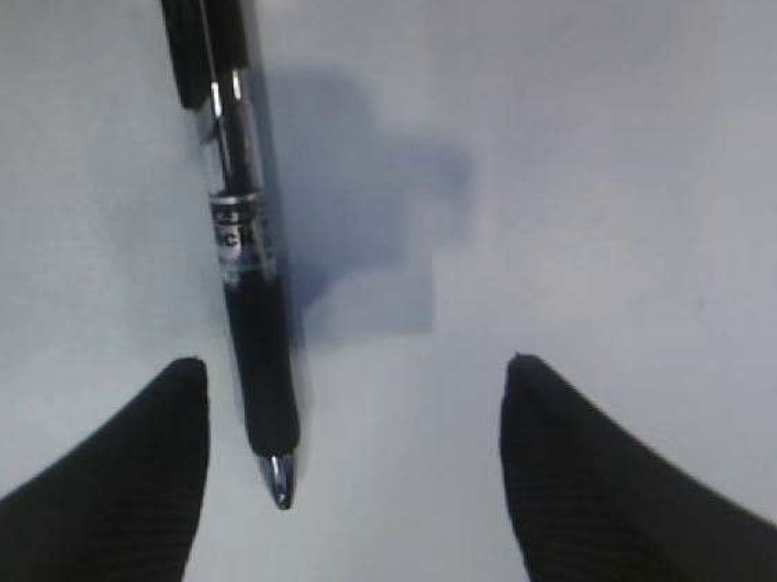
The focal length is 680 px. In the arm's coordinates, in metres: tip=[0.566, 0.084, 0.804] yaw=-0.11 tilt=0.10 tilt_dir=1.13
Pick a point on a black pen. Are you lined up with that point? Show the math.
Black pen: pixel (239, 234)
Where the gripper would land: (350, 334)
Gap right in the image ≈ -0.022 m
Gap up in the image ≈ 0.025 m
Image right, in the arm's axes = (cos(yaw), sin(yaw)) = (cos(-0.11), sin(-0.11)) = (0.994, -0.110)
Image up, in the arm's axes = (-sin(yaw), cos(yaw)) = (0.110, 0.994)
Move = gap right × image right + gap up × image up = -0.022 × (0.994, -0.110) + 0.025 × (0.110, 0.994) = (-0.019, 0.027) m
Goal = tip + move = (0.566, 0.084) + (-0.019, 0.027) = (0.547, 0.111) m
Distance to move = √((-0.019)² + 0.027²) = 0.033 m
Lined up (within 0.02 m)? 0.033 ≥ 0.02, so no
